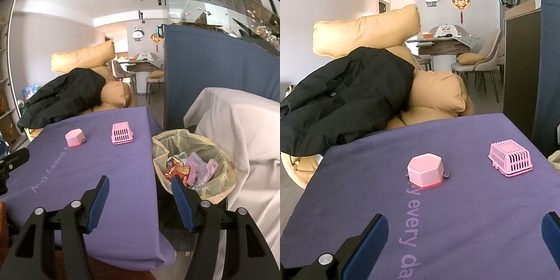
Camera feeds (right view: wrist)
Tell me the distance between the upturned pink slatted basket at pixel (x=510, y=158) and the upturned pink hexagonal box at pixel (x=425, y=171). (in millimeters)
149 mm.
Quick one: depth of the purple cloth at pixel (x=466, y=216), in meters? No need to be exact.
0.28 m.
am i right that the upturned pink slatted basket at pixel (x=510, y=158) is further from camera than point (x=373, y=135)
No.
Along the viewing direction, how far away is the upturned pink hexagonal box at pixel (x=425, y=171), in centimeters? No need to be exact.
35 cm.
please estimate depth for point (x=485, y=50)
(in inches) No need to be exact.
86 in.
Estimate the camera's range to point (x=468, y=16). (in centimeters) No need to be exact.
369 cm.
